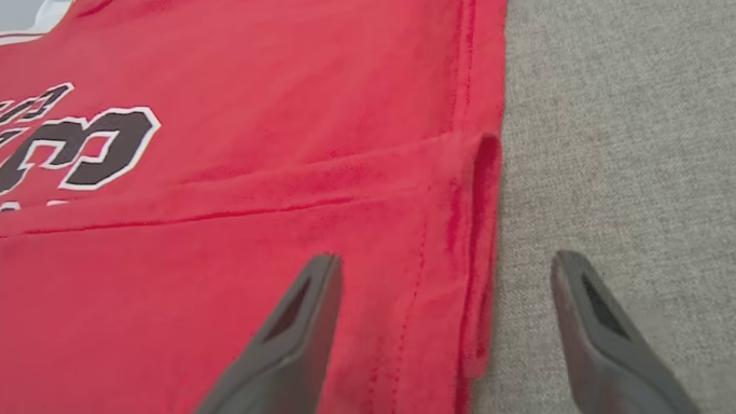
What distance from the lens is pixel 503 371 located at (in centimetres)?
11.7

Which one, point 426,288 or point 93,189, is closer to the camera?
point 426,288

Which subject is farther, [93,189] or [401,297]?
[93,189]

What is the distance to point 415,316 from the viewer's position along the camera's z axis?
0.417 feet

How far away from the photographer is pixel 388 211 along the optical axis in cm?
15.1

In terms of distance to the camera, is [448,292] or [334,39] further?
[334,39]

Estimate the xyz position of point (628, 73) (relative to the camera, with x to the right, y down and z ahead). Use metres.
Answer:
(0.081, -0.042, 0.156)

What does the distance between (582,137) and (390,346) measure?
0.270 feet

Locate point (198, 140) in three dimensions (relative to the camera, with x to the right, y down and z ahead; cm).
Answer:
(-6.3, -2.5, 21.6)

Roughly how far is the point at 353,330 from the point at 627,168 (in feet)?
0.281

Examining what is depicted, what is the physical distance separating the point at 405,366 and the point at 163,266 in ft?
0.298

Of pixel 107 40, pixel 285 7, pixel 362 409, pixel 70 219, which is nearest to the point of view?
pixel 362 409

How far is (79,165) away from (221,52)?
77mm

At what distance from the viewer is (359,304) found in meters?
0.138

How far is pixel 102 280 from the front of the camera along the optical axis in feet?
0.597

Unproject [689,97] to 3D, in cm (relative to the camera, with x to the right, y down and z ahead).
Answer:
(9.3, -3.3, 14.2)

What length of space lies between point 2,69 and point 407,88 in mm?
284

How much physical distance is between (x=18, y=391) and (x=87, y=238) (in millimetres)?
52

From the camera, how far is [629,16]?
173 millimetres

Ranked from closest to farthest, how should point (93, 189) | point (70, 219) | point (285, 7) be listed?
point (70, 219) → point (93, 189) → point (285, 7)

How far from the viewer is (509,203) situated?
14.4 cm

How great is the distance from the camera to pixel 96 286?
182mm

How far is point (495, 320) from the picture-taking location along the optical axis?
0.423 feet
